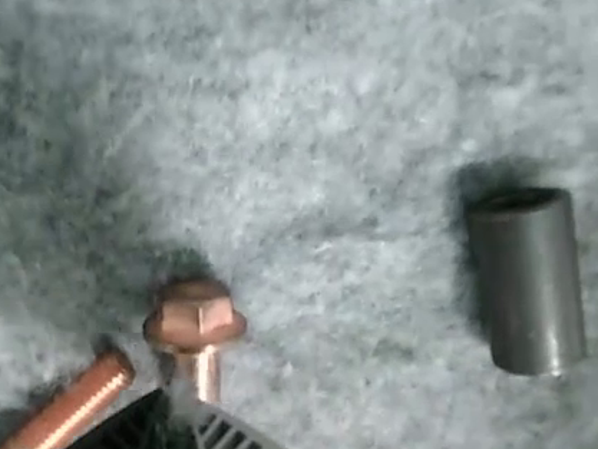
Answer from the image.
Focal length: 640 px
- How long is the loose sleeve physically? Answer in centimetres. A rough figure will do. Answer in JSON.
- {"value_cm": 4}
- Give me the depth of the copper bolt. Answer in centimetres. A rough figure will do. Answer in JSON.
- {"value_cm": 12}
